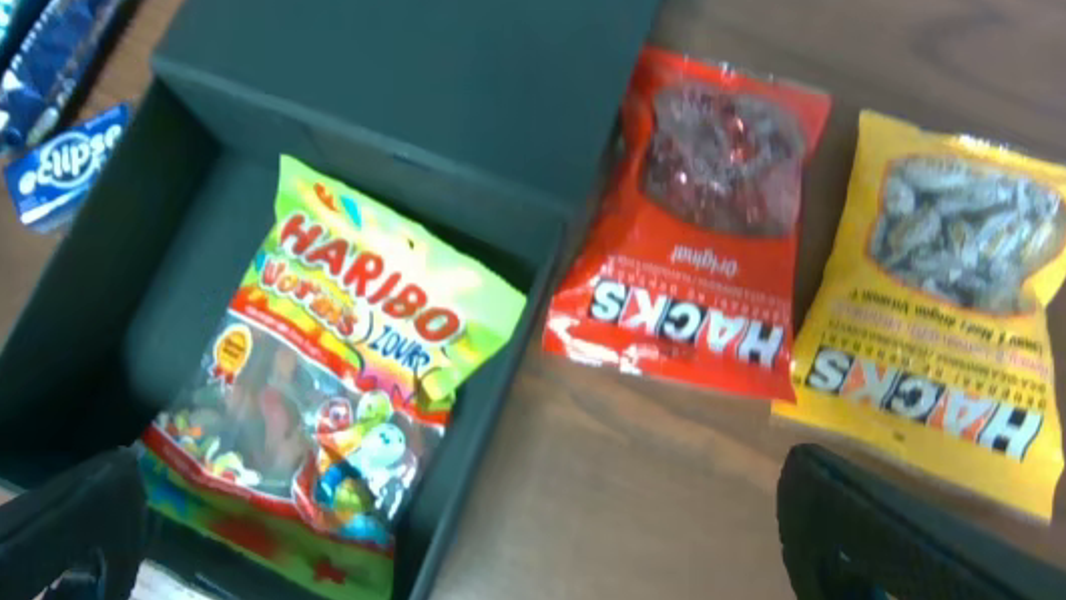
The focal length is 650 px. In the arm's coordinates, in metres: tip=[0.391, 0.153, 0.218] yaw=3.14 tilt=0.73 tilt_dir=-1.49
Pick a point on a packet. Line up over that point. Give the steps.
Packet: at (924, 366)
Where the gripper would land: (489, 470)
Error right in the image ≈ 0.193 m
Error up in the image ≈ 0.044 m
Image right, in the arm's axes = (cos(yaw), sin(yaw)) = (cos(3.14), sin(3.14)) = (-1.000, 0.002)
Image up, in the arm's axes = (-sin(yaw), cos(yaw)) = (-0.002, -1.000)
Move = error right × image right + error up × image up = 0.193 × (-1.000, 0.002) + 0.044 × (-0.002, -1.000) = (-0.193, -0.044) m
New position = tip + move = (0.391, 0.153) + (-0.193, -0.044) = (0.198, 0.109) m
Distance to move = √((-0.193)² + (-0.044)²) = 0.198 m
Already lined up (within 0.02 m)? 0.198 ≥ 0.02, so no
